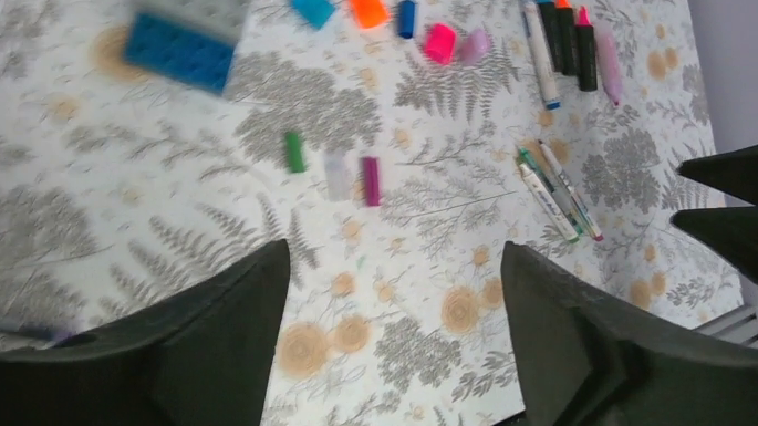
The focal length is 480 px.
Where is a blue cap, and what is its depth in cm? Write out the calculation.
Position in the image: (405, 7)
Edge pixels: (406, 0), (406, 39)
Apparent size = 39 - 0 = 39 px
Physical size ≈ 3.5 cm
Distance from the camera = focal length · physical size / apparent size = 480 · 3.5 / 39 = 43.1 cm
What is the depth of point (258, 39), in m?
0.362
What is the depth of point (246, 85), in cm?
35.3
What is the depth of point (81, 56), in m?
0.302
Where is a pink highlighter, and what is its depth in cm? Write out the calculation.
Position in the image: (608, 54)
Edge pixels: (601, 23), (616, 105)
Apparent size = √((616 - 601)² + (105 - 23)²) = 83 px
Physical size ≈ 9.8 cm
Distance from the camera = focal length · physical size / apparent size = 480 · 9.8 / 83 = 56.7 cm
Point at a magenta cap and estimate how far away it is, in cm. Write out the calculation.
Position in the image: (440, 40)
Edge pixels: (435, 61), (447, 26)
Apparent size = √((447 - 435)² + (61 - 26)²) = 37 px
Physical size ≈ 3.4 cm
Distance from the camera = focal length · physical size / apparent size = 480 · 3.4 / 37 = 44.1 cm
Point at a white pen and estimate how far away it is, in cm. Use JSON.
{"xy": [532, 19], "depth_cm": 50.0}
